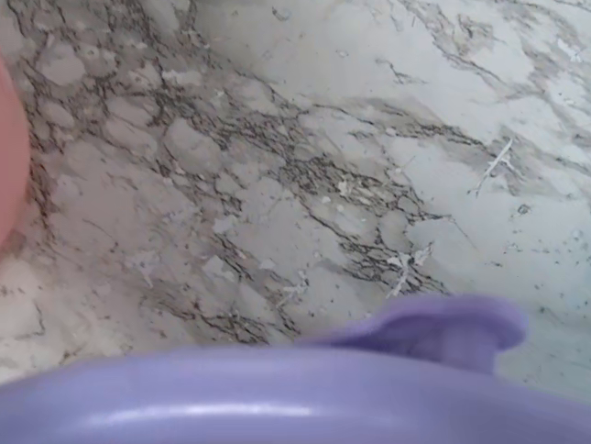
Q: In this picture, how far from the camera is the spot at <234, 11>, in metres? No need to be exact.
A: 0.40 m
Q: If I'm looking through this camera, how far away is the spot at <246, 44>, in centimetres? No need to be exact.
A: 38 cm
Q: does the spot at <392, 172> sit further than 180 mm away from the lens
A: yes
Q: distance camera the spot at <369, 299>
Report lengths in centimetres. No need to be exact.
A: 29 cm
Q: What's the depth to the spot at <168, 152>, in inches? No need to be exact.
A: 13 in
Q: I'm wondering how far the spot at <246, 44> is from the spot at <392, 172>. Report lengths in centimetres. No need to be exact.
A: 12 cm
